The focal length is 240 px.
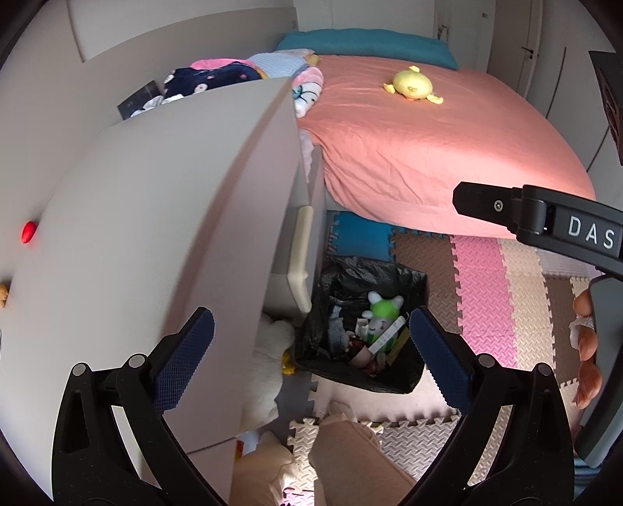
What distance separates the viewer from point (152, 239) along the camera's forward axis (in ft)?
0.503

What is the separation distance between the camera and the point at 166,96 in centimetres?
49.8

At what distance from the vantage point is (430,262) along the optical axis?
913 mm

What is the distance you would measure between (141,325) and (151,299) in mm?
18

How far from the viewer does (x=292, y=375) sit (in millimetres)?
741

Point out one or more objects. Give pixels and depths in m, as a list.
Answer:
- nightstand [163, 217]: 0.165 m
- salmon sheet [428, 148]: 0.667 m
- black bag [389, 280]: 0.729 m
- yellow plush [411, 86]: 0.774 m

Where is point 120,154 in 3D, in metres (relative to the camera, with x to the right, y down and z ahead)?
(-0.293, -0.144, 0.260)

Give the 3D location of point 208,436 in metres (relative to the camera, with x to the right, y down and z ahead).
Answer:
(-0.092, 0.166, 0.150)

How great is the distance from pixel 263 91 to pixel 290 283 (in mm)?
375

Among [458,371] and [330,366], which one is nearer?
[458,371]

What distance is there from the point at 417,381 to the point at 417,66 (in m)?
1.770

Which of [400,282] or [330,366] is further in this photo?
[400,282]

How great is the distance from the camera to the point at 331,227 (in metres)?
1.066

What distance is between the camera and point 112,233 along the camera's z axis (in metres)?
0.165

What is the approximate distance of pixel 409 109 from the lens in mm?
773

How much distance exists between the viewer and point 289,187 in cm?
39.3

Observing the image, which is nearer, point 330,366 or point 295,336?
point 330,366

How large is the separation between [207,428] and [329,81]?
4.131 ft
